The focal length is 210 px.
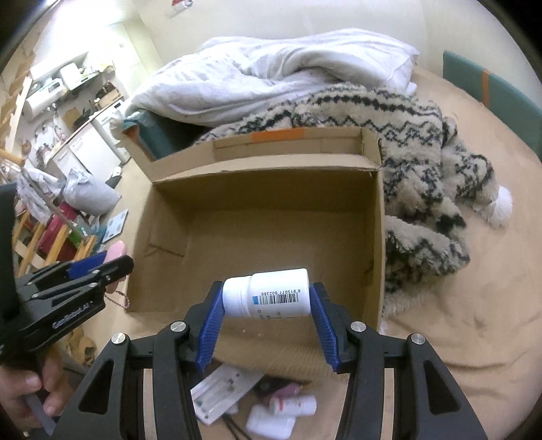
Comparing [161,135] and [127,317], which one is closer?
[127,317]

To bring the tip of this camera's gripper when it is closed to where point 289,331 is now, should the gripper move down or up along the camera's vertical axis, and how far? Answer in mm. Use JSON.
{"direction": "down", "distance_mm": 84}

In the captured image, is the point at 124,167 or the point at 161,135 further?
the point at 124,167

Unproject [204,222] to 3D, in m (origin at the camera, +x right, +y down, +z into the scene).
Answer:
(-0.106, -0.021, 0.330)

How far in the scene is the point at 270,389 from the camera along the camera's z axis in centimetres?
19.3

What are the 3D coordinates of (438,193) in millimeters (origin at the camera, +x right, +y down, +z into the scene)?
(210, -52, 193)

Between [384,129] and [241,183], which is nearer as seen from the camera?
[241,183]

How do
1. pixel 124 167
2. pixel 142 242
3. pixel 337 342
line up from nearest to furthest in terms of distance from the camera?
pixel 337 342 → pixel 142 242 → pixel 124 167

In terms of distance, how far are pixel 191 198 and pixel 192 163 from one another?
0.289ft

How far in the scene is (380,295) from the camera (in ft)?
0.449

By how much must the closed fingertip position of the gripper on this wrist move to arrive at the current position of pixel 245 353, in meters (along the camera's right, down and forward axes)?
(-0.025, 0.081, 0.053)

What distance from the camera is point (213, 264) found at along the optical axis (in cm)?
30.2

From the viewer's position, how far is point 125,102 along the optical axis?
57.6 centimetres

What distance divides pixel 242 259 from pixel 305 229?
97 millimetres

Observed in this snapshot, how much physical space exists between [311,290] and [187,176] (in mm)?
198

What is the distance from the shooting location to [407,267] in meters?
0.213

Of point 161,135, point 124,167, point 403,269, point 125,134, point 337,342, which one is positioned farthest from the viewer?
point 124,167

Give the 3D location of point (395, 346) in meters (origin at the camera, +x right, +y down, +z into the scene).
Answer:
(0.050, 0.044, 0.063)

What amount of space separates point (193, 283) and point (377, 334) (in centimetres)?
28.8

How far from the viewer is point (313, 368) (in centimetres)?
15.4

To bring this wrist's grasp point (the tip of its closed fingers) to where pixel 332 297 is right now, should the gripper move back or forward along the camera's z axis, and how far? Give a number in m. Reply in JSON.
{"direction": "forward", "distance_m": 0.108}

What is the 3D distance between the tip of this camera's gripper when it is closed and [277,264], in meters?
0.144

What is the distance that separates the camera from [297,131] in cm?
33.1

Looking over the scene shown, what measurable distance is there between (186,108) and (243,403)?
632mm

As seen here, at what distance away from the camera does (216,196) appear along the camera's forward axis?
0.272 meters

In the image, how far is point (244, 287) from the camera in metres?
0.106

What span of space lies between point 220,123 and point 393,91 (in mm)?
452
